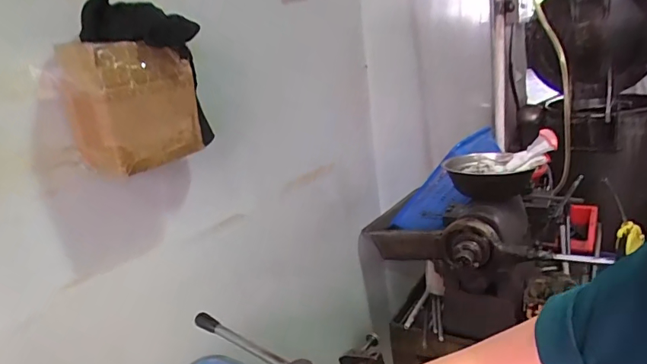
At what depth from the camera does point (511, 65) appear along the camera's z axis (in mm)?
2040

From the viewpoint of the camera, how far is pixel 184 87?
692 mm

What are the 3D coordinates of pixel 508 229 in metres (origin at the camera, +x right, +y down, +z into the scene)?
(0.351, 0.090, 0.873)

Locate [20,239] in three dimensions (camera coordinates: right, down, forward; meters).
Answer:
(-0.424, 0.081, 0.644)

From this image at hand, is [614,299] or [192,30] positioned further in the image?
[192,30]

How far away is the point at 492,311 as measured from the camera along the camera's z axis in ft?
2.881

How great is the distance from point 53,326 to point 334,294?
0.725 meters

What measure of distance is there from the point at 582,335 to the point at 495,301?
0.617 m

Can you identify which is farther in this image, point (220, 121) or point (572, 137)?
point (572, 137)

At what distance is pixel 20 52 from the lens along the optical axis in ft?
1.994

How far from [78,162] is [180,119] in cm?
16.0

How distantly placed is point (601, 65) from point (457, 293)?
3.965 feet

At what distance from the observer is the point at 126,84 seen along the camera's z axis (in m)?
0.616

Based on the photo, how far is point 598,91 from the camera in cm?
167.8

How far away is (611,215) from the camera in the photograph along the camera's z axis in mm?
1965

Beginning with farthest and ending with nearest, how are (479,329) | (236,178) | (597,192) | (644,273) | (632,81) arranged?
(597,192) > (632,81) > (236,178) > (479,329) > (644,273)

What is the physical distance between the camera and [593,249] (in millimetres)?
1148

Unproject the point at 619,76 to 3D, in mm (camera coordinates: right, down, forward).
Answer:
(1049, -374, 1630)

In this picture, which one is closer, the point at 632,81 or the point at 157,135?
the point at 157,135

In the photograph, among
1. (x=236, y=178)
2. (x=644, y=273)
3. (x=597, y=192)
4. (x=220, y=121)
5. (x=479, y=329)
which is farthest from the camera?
(x=597, y=192)

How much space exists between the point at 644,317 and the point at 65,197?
698mm

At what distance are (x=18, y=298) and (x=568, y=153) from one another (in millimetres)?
1681

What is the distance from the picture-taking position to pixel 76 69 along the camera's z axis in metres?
0.605
